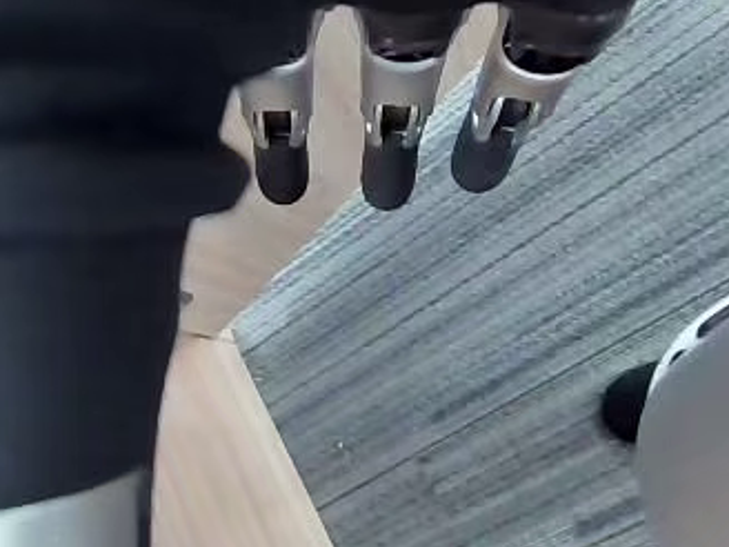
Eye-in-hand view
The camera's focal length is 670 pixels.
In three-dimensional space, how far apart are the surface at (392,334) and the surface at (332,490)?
162 mm
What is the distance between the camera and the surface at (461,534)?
583 mm
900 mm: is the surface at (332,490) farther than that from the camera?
no
